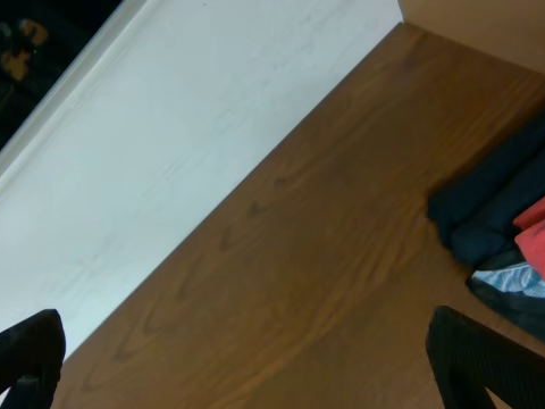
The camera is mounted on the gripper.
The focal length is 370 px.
**What is the depth separation between pixel [61, 341] and pixel [1, 21], the farther of the two? (in m) Leave out the unit.**
1.933

**How far is pixel [160, 205] from pixel [1, 21]? (in m) Leave out the unit.**
2.188

**Say which is more distant from the camera: pixel [401, 238] or pixel [160, 205].**
pixel [160, 205]

**Pixel [328, 209] and pixel [533, 225]: which one is nearer to the camera?**
pixel [533, 225]

**Has pixel [303, 60] got more than 1.2 meters of space between it and the camera? (Y/N)**
N

